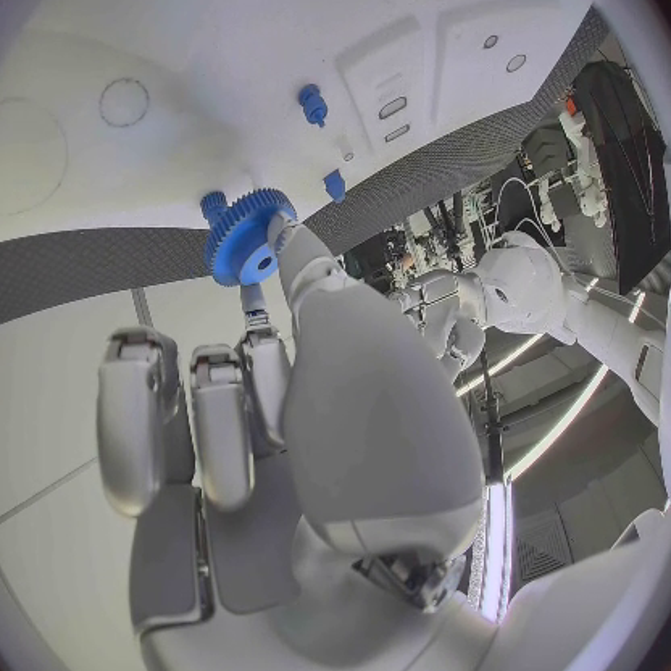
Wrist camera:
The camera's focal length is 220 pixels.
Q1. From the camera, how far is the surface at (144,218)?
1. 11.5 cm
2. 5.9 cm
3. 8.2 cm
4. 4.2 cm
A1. 1

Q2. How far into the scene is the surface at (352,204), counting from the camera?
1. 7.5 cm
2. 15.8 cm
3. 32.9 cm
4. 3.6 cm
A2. 3

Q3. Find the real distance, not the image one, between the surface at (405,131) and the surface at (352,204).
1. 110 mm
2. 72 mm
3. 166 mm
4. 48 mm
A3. 3

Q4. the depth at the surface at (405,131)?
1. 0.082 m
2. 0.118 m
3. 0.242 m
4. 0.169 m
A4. 4

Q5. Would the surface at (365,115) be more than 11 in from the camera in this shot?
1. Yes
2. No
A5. 2

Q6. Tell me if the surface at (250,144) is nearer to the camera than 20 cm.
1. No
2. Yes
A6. 2

